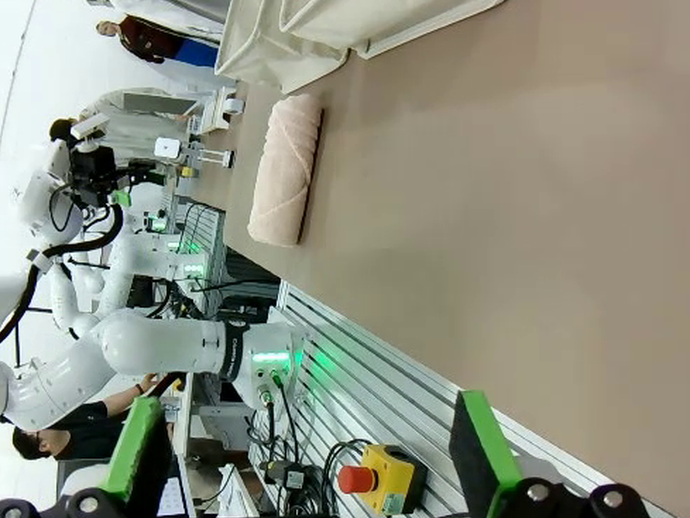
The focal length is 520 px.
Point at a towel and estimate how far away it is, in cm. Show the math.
Pixel: (288, 168)
Opposite edges: (272, 245), (300, 95)
Span in the image = √((300 − 272)² + (245 − 95)²) = 153 px
Physical span ≈ 21.3 cm
Depth = focal length × physical span / span in the image = 520 × 21.3 / 153 = 72.4 cm
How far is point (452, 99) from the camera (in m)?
0.435
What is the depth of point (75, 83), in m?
4.468
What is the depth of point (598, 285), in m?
0.280
